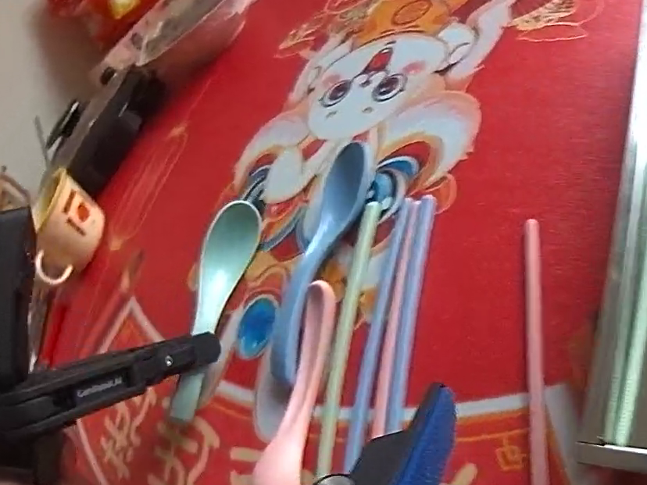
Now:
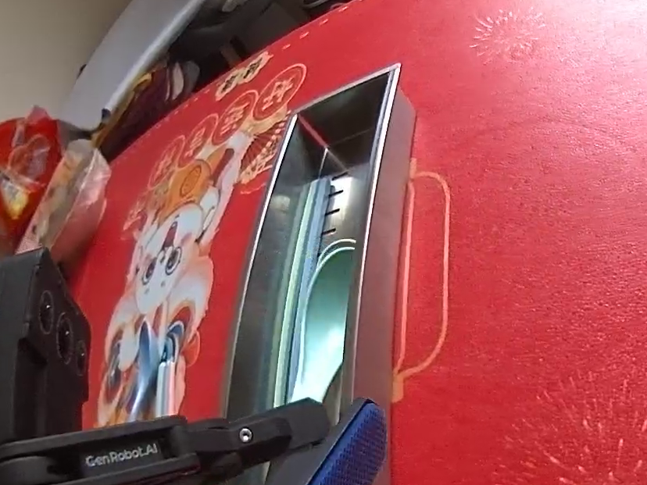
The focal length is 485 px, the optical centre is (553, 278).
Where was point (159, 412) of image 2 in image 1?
[358, 266]
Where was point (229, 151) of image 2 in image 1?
out of view
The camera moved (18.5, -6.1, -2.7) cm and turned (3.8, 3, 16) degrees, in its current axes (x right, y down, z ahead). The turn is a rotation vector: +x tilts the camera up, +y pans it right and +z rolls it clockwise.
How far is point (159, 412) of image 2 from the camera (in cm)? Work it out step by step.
Match in image 1: (358, 266)
Lens distortion: too large to triangulate
Depth ≈ 26.4 cm
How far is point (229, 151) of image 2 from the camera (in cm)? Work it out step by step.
Match in image 1: out of view, so can't triangulate
Depth ≈ 39.5 cm
